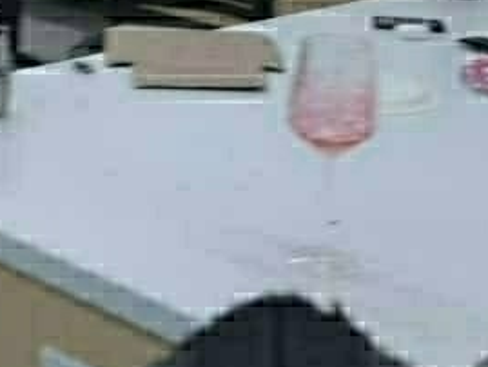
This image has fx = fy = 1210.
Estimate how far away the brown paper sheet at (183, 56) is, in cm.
173.3
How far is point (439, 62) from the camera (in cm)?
184.8
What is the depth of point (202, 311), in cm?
100.1
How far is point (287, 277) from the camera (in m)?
1.078
